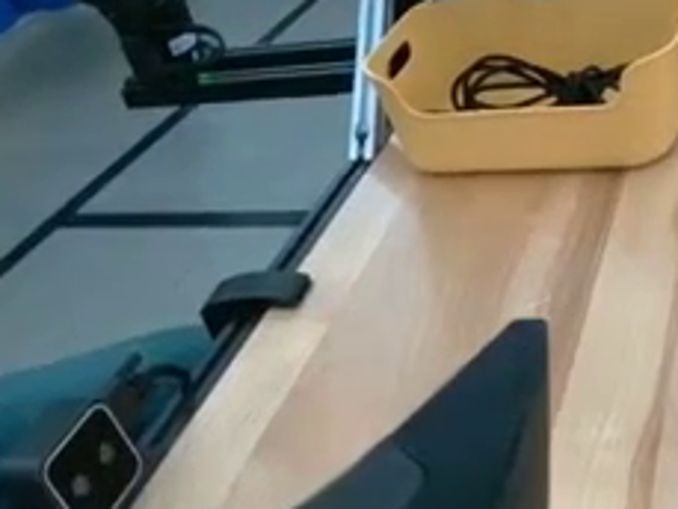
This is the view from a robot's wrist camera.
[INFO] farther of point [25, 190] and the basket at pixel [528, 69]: point [25, 190]
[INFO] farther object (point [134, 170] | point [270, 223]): point [134, 170]
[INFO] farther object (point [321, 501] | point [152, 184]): point [152, 184]
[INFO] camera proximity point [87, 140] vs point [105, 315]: point [105, 315]
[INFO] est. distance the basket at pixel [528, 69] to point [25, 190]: 241 centimeters
